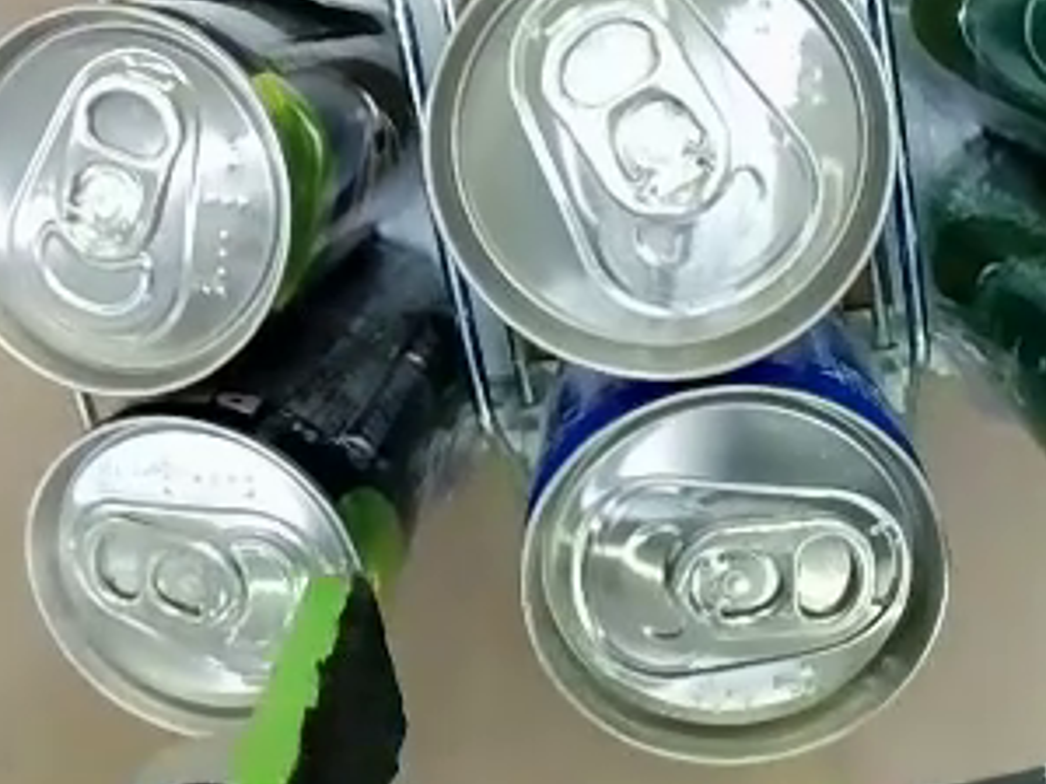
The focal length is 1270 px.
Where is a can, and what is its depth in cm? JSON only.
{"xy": [659, 159], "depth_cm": 13.5}
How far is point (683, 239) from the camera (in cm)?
13.6
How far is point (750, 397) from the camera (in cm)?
14.0
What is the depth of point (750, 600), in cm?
14.5
